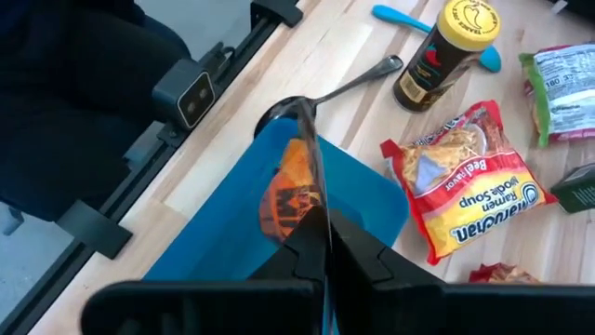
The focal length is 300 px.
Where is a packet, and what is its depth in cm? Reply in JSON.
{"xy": [461, 172], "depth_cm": 26.5}
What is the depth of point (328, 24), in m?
0.37
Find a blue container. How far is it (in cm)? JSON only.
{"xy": [219, 249], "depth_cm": 26.0}
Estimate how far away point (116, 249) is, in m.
0.24
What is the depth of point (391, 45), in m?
0.37
